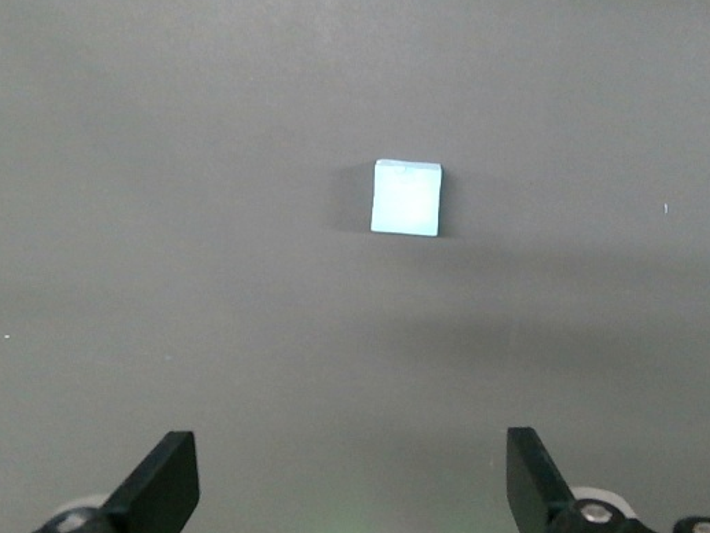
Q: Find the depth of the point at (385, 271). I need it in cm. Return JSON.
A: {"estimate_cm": 54.9}
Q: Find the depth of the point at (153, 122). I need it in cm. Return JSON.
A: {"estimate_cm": 53.2}
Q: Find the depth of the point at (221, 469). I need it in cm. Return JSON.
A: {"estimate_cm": 64.0}
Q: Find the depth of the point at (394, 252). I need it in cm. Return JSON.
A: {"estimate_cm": 54.2}
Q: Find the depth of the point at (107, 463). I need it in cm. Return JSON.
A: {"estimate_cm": 65.6}
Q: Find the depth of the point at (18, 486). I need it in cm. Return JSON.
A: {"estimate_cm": 68.0}
